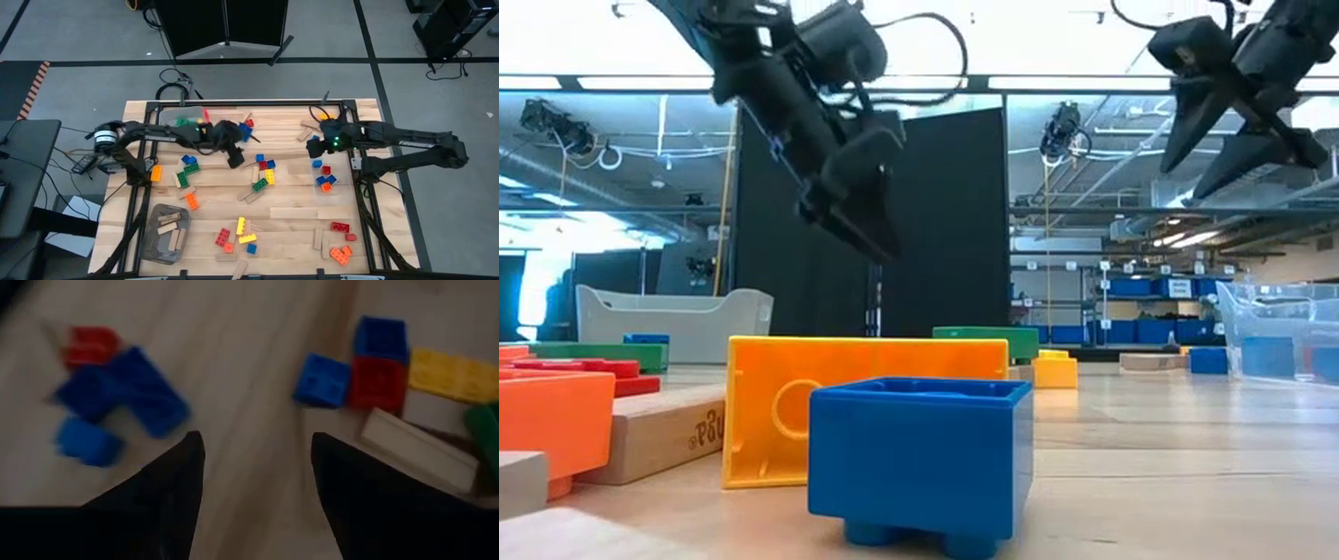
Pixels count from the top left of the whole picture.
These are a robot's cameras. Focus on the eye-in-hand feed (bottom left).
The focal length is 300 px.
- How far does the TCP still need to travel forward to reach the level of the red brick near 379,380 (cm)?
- 10.1cm
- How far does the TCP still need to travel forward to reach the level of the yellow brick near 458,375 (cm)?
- 10.4cm
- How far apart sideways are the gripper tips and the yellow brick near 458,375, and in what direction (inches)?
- right: 5.8in
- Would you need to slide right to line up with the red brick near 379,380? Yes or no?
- yes
